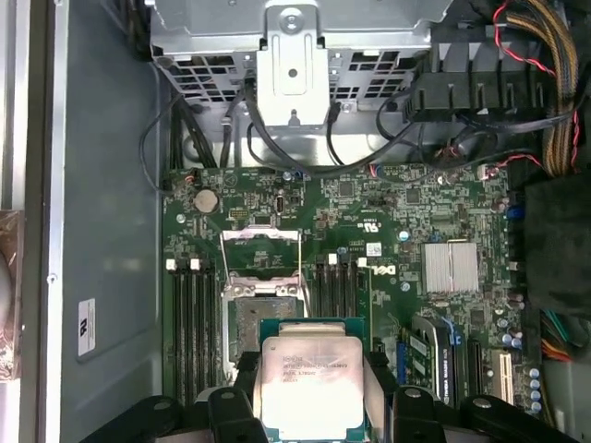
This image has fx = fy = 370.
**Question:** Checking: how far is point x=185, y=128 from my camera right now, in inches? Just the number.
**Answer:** 13.6

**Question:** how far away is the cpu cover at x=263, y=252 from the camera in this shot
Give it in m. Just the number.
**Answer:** 0.320

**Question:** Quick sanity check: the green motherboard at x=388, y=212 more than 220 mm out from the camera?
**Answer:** yes

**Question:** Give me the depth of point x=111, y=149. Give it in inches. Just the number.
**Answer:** 9.4

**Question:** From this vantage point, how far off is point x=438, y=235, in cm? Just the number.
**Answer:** 31.7

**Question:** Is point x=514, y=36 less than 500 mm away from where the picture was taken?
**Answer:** yes

